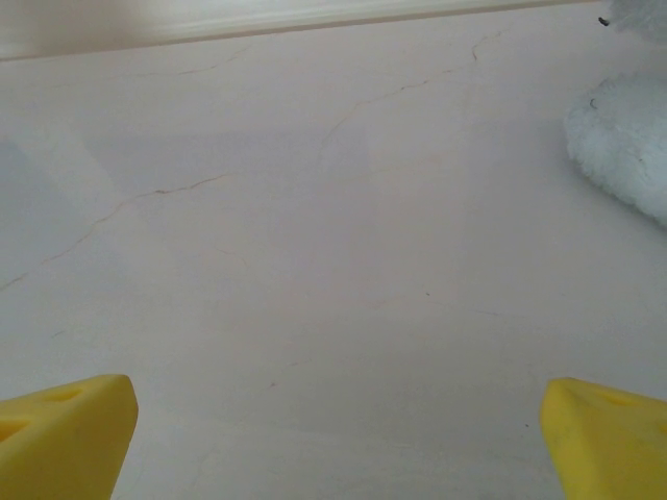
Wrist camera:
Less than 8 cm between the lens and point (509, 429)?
no

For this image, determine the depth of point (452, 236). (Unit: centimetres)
20.6 cm

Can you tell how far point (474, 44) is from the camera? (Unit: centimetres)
32.4 cm

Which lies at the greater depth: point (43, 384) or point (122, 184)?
point (122, 184)

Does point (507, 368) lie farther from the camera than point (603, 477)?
yes

